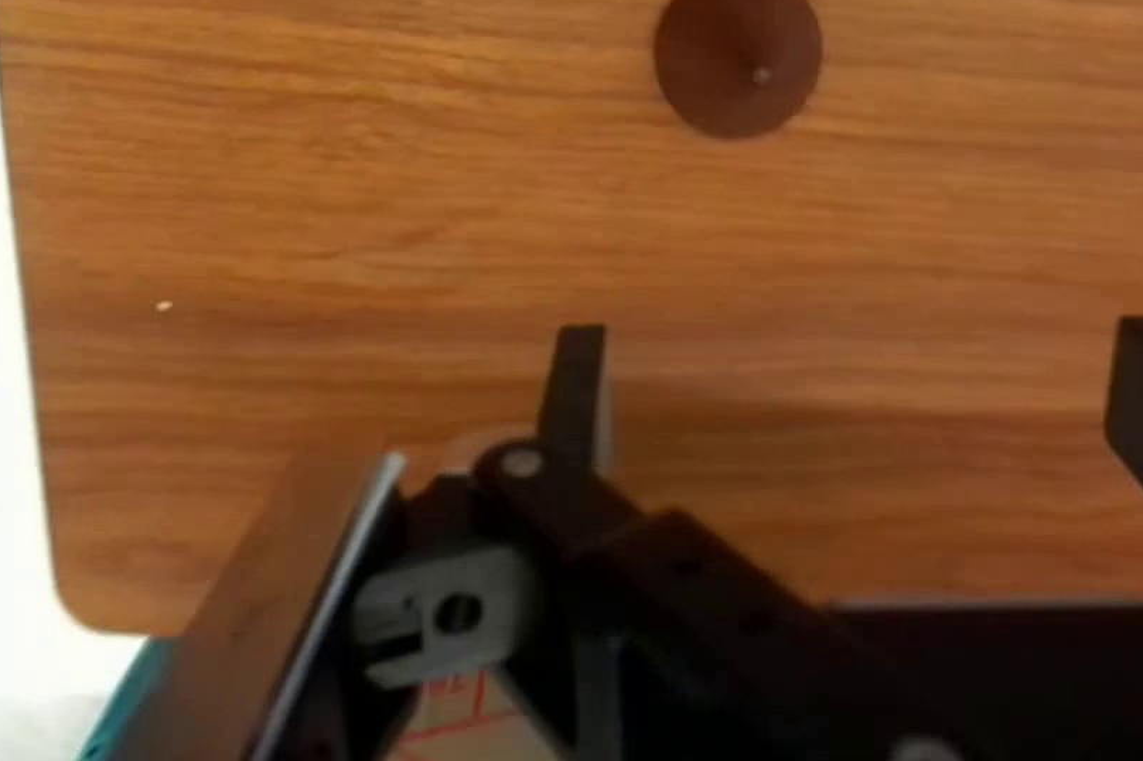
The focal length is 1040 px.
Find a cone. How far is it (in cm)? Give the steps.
Position in the image: (732, 55)
Opposite edges: (652, 52), (824, 52)
Apparent size = 824 − 652 = 172 px
Actual size ≈ 3.9 cm
Distance = focal length × actual size ÷ apparent size = 1040 × 3.9 ÷ 172 = 23.6 cm
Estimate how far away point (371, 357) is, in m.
0.258
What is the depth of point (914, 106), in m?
0.244
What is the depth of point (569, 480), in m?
0.114
